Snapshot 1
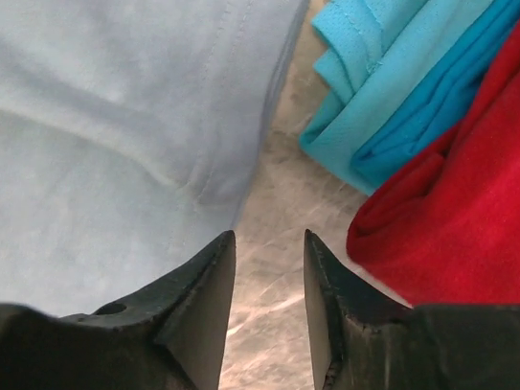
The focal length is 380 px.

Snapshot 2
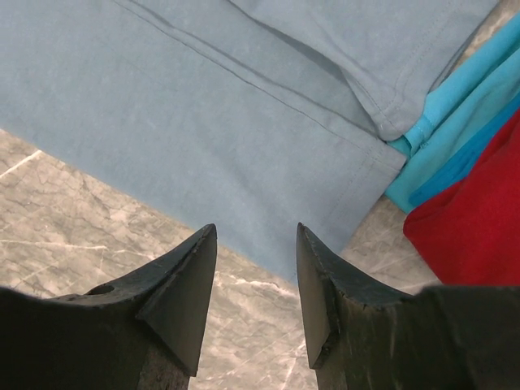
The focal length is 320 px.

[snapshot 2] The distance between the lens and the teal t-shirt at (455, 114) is 198 mm.
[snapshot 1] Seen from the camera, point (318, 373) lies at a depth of 99 mm.
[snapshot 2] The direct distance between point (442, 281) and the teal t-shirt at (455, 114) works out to 103 mm.
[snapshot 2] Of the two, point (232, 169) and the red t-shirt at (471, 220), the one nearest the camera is the red t-shirt at (471, 220).
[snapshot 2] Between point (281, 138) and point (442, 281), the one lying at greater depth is point (281, 138).
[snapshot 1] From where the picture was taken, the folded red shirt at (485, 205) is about 105 mm away.
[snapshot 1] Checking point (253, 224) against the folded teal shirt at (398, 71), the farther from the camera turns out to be point (253, 224).
